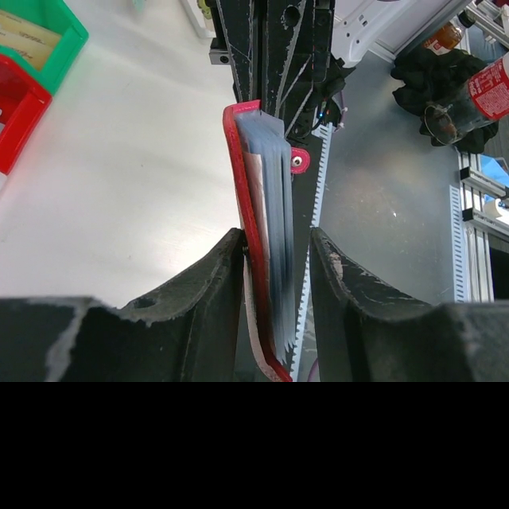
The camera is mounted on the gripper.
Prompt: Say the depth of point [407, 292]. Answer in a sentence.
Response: Along the camera's viewing axis, point [407, 292] is 24.5 in out.

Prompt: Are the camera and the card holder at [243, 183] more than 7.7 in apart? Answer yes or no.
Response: No

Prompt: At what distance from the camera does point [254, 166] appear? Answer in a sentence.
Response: The distance between the lens and point [254, 166] is 4.7 in.

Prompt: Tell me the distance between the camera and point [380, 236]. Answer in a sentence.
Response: The depth at point [380, 236] is 25.3 in.

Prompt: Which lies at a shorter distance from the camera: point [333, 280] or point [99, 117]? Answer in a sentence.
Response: Between point [333, 280] and point [99, 117], the lens is nearest to point [333, 280].

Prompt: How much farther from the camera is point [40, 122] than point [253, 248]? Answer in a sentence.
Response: The distance from the camera to point [40, 122] exceeds that to point [253, 248] by 14.1 in.

